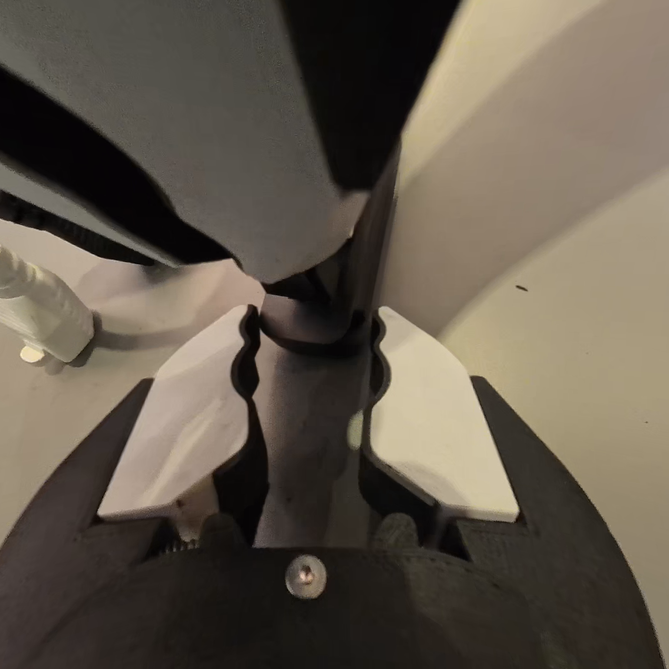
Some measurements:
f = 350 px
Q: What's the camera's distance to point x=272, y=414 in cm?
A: about 14.9 cm
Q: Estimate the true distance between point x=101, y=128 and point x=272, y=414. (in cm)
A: about 13.0 cm
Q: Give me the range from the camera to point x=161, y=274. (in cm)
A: about 17.8 cm
